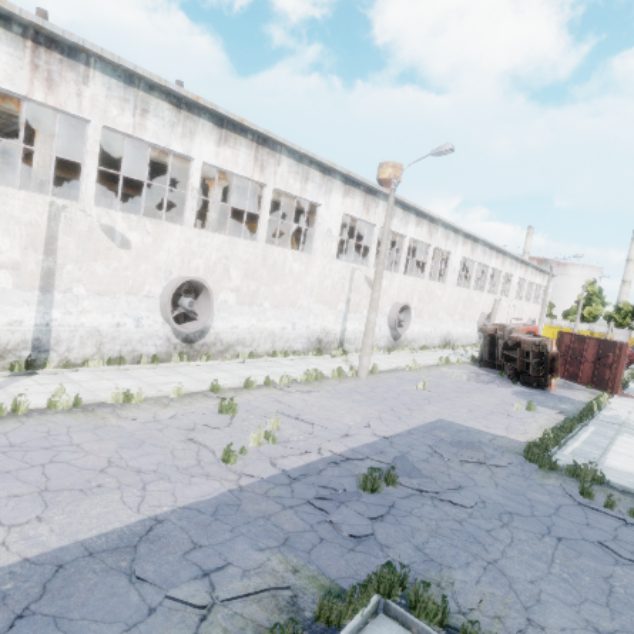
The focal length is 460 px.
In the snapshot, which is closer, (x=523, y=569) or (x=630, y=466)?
(x=523, y=569)

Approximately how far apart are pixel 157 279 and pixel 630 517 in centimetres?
1532

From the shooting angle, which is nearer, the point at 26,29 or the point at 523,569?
the point at 523,569

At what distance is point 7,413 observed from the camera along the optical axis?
32.5ft

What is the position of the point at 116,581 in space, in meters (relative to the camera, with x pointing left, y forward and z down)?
(2.48, 5.42, 3.27)

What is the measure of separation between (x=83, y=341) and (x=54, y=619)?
38.1ft

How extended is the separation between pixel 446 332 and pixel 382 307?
11.8 metres

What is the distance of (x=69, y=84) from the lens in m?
13.2

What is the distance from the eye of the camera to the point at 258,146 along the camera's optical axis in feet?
64.5

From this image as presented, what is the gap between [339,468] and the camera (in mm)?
10215

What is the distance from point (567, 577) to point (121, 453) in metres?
8.12

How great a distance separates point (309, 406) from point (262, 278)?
336 inches

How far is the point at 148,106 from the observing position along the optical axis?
15.4 metres

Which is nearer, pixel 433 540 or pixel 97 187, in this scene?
pixel 433 540

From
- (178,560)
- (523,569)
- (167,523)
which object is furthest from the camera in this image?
(523,569)

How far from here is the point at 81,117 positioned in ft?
45.1

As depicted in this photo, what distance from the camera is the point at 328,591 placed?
5459 mm

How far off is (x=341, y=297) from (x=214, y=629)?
22.2 meters

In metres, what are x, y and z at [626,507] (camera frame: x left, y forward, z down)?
(-6.89, 10.83, 4.29)

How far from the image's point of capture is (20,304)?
1312 cm

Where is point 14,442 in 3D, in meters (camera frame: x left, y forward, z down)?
(6.01, 8.59, 2.49)

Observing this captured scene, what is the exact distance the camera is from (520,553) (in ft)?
26.1

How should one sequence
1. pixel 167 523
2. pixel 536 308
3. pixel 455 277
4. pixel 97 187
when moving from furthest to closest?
pixel 536 308 → pixel 455 277 → pixel 97 187 → pixel 167 523
